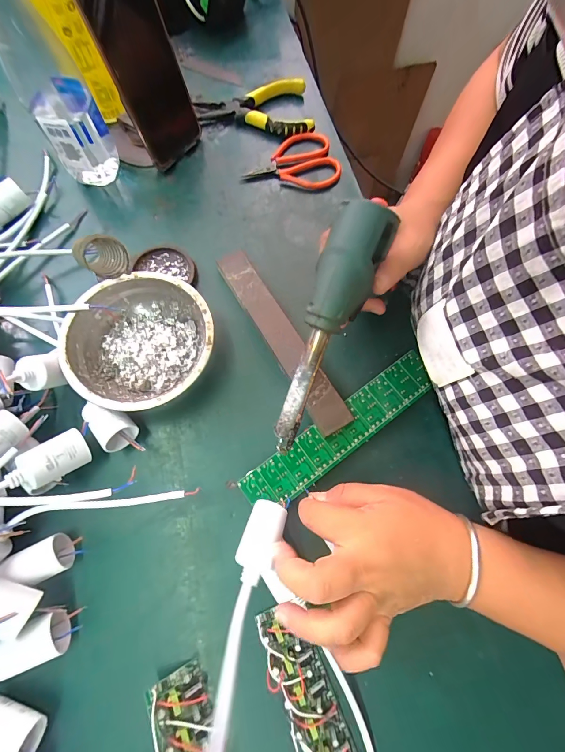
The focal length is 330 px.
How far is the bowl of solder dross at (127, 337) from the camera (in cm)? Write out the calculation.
Edges: (58, 343), (214, 342)
Real size across the line of sight ≈ 14.4 cm
Size in pixels = √((214 − 58)² + (343 − 342)²) = 156 px
Distance from the camera = focal length × real size ÷ size in pixels = 330 × 14.4 ÷ 156 = 30.5 cm
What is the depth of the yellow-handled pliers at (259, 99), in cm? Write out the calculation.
Edges: (196, 114), (306, 87)
Real size across the line of sight ≈ 13.8 cm
Size in pixels = √((306 − 196)² + (114 − 87)²) = 113 px
Distance from the camera = focal length × real size ÷ size in pixels = 330 × 13.8 ÷ 113 = 40.3 cm
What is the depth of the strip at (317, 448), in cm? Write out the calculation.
Edges: (249, 503), (423, 369)
Real size across the line of sight ≈ 19.5 cm
Size in pixels = √((423 − 249)² + (503 − 369)²) = 220 px
Distance from the camera = focal length × real size ÷ size in pixels = 330 × 19.5 ÷ 220 = 29.2 cm
